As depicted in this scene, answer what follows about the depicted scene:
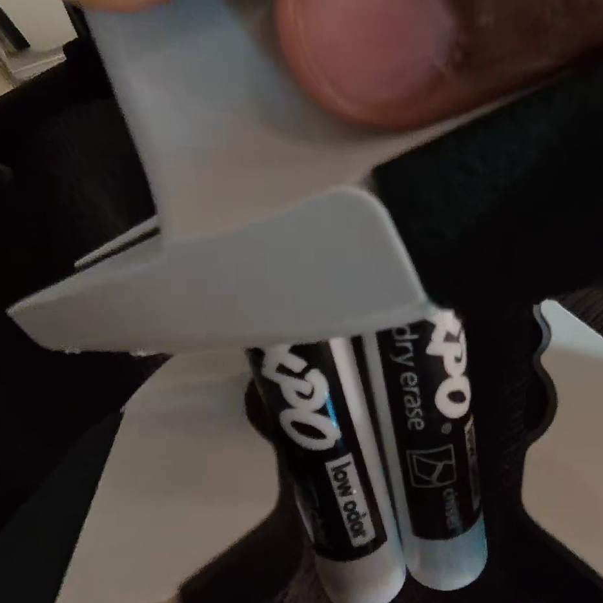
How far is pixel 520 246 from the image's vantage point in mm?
42

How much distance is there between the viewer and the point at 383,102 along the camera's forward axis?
0.044 metres

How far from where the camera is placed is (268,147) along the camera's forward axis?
0.050 m

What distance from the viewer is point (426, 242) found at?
4.5 centimetres

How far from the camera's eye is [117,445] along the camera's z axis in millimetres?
90

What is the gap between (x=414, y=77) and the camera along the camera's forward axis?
42mm

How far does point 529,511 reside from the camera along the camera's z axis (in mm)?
65
